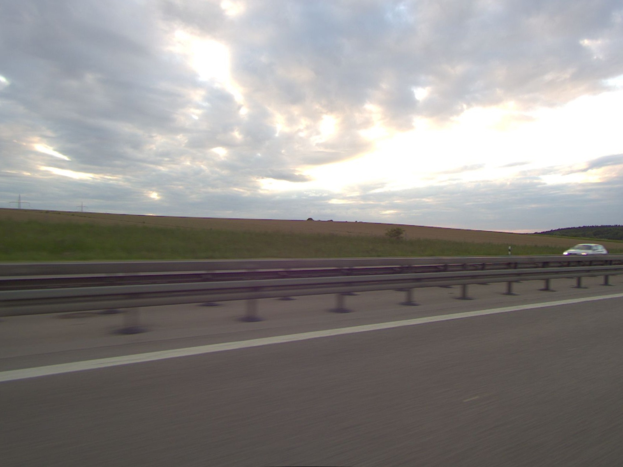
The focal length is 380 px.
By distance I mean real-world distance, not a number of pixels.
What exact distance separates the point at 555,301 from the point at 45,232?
89.6 ft

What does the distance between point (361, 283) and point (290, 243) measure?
977 inches

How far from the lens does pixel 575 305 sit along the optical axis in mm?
8858

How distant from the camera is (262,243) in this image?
30.0 metres

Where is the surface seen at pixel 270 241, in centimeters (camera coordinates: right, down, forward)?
(-334, 60, 3161)

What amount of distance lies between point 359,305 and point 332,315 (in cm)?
135

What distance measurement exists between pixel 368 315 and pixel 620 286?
11183 mm

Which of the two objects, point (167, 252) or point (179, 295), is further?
point (167, 252)

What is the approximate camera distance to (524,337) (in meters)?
5.87

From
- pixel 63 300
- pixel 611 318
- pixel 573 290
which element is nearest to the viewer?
pixel 63 300

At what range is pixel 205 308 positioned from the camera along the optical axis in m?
8.24

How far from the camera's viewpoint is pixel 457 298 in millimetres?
9948

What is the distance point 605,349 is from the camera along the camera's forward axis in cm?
526

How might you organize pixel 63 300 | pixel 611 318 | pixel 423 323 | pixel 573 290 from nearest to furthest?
pixel 63 300, pixel 423 323, pixel 611 318, pixel 573 290

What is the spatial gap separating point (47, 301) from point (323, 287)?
4.39 meters

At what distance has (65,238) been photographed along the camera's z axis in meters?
22.7

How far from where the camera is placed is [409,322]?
21.8 ft

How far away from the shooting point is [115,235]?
2645cm

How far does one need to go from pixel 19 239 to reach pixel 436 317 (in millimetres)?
22494

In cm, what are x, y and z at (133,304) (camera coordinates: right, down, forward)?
(-261, 100, 561)

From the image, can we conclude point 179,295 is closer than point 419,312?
Yes

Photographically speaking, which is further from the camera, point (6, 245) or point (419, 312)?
point (6, 245)

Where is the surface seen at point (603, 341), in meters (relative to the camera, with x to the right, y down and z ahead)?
(4.32, 1.54, 5.67)
